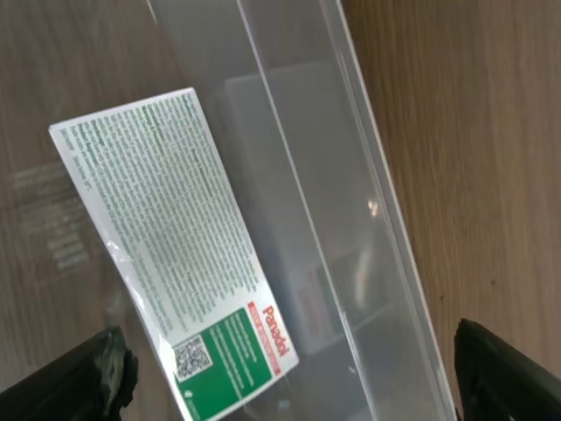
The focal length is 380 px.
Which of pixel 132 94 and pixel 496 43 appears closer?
pixel 132 94

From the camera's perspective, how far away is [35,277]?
142mm

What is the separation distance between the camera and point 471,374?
85 mm

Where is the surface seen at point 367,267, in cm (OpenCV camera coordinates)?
(4.9, 3.2, 21.6)

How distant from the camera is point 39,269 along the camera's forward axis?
143 mm

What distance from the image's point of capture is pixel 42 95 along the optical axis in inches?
5.65

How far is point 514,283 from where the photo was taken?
28.2 centimetres

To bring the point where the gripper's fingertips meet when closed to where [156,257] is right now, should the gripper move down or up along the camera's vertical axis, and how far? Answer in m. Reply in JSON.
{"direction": "up", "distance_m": 0.018}

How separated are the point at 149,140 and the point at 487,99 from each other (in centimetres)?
24.4

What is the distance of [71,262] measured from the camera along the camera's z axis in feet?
0.484

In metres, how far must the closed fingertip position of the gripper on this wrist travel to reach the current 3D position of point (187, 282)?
0.054

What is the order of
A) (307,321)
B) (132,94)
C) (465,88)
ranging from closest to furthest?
(132,94)
(307,321)
(465,88)

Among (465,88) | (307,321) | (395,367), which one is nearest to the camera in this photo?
(307,321)

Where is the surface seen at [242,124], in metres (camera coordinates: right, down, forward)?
(-0.018, -0.041, 0.180)

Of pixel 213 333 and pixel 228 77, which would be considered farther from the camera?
pixel 228 77

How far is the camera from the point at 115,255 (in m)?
0.126

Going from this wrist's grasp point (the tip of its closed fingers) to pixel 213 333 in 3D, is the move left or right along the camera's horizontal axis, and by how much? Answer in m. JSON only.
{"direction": "left", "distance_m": 0.024}

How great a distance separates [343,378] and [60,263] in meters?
0.151

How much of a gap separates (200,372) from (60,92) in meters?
0.120

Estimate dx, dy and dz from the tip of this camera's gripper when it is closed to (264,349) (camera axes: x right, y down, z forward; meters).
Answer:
(-0.005, 0.021, 0.056)

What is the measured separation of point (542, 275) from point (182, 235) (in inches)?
11.57

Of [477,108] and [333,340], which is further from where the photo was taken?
[477,108]

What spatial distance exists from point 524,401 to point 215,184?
11.1 centimetres

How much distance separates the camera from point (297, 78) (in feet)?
0.637

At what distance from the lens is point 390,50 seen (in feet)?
0.747

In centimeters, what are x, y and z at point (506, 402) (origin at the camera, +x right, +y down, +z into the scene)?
(4.4, 3.7, 7.3)
